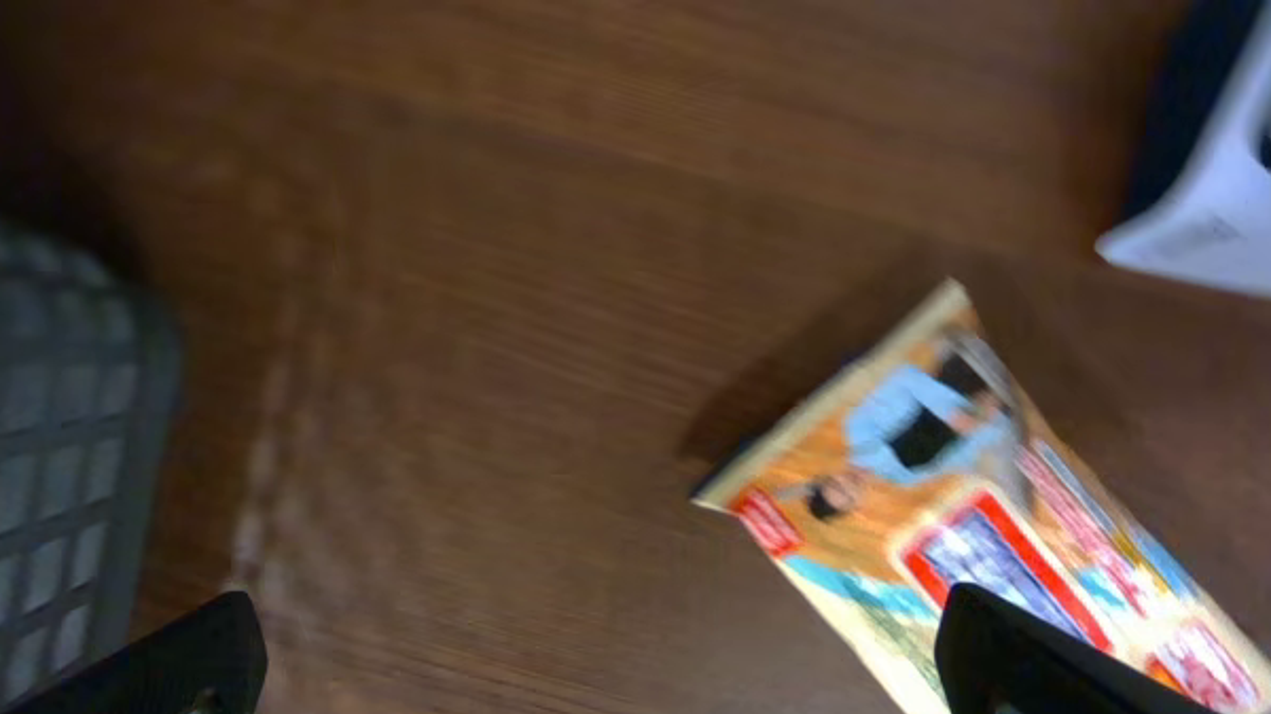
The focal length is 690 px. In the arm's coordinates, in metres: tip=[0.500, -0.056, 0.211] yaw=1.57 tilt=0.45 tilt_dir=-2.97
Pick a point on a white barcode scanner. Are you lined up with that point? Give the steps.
White barcode scanner: pixel (1200, 234)
Spot straight below the gripper: (641, 454)
Offset right in the picture ≈ 0.209 m
Offset up in the picture ≈ 0.090 m
Picture right, in the arm's axes = (cos(yaw), sin(yaw)) = (cos(1.57), sin(1.57)) = (0.001, 1.000)
Picture up, in the arm's axes = (-sin(yaw), cos(yaw)) = (-1.000, 0.001)
Move = offset right × picture right + offset up × picture up = 0.209 × (0.001, 1.000) + 0.090 × (-1.000, 0.001) = (-0.090, 0.209) m
Goal = tip + move = (0.500, -0.056) + (-0.090, 0.209) = (0.410, 0.153) m
Distance to move = √((-0.090)² + 0.209²) = 0.228 m
Lined up (within 0.02 m)? 0.228 ≥ 0.02, so no
